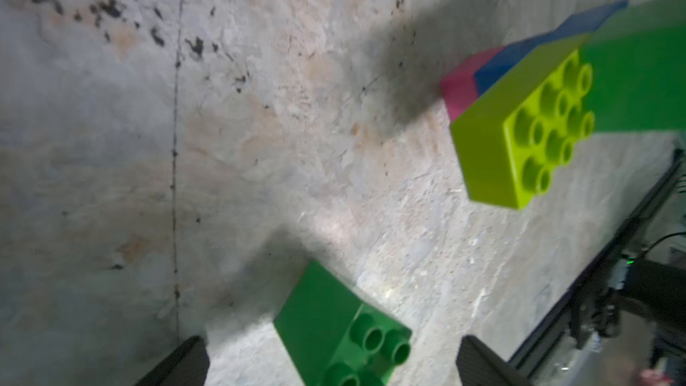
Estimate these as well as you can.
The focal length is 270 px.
Prompt: Reading the picture as a north-up map, is the lime brick at pixel x=517, y=133 further south than the green brick at pixel x=346, y=344?
Response: no

Prompt: If the lime brick at pixel x=517, y=133 were nudged slightly to the right from the camera's view, would the lime brick at pixel x=517, y=133 and the green brick at pixel x=346, y=344 end up closer together or further apart?
Response: further apart

Prompt: For the shortest reach from an image edge to the lime brick at pixel x=517, y=133, should the arm enter from the right or left edge?
Response: right

Prompt: Reading the picture as a north-up map, is the green brick at pixel x=346, y=344 further north than the lime brick at pixel x=517, y=133?
Response: no

